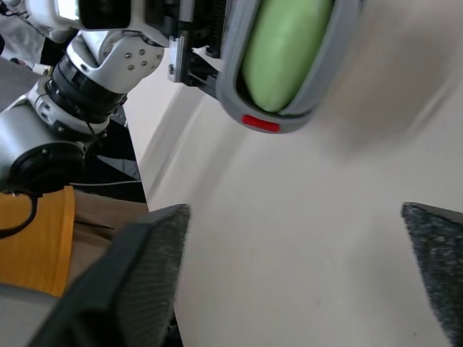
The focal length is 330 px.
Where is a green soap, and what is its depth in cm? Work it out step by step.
Location: (285, 45)
Opposite edges: (251, 35), (315, 57)
Span in pixels = sqrt((315 - 251)^2 + (57 - 35)^2) = 68 px
Actual span: about 2.5 cm
Distance = focal length * actual span / span in pixels = 330 * 2.5 / 68 = 12.1 cm
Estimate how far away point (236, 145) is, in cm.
27.1
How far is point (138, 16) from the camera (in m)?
0.176
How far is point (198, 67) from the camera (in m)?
0.193
